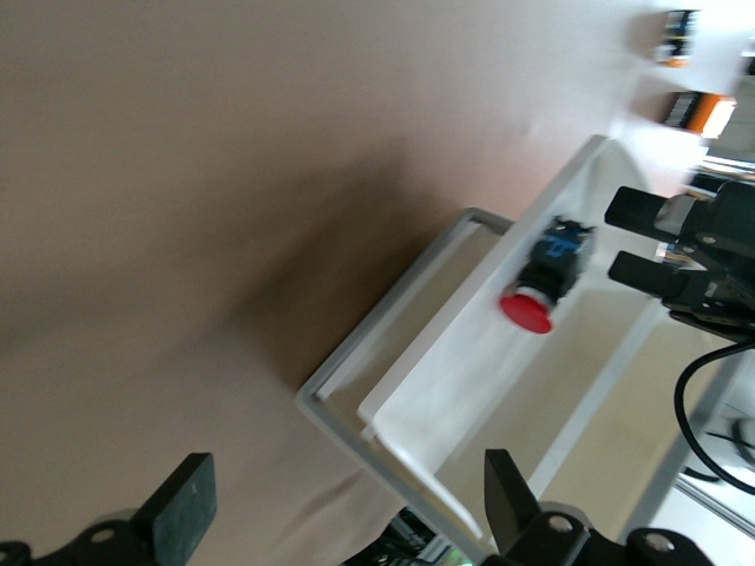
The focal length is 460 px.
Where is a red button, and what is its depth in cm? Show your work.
Pixel: (527, 313)
Edge pixels: (500, 299), (551, 324)
Span in pixels = √((551 - 500)² + (324 - 299)²) = 57 px
Physical span ≈ 4.1 cm
Depth = focal length × physical span / span in pixels = 460 × 4.1 / 57 = 33.1 cm
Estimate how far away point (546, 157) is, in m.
0.60
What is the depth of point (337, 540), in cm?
69.2
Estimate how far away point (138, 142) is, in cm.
24.4
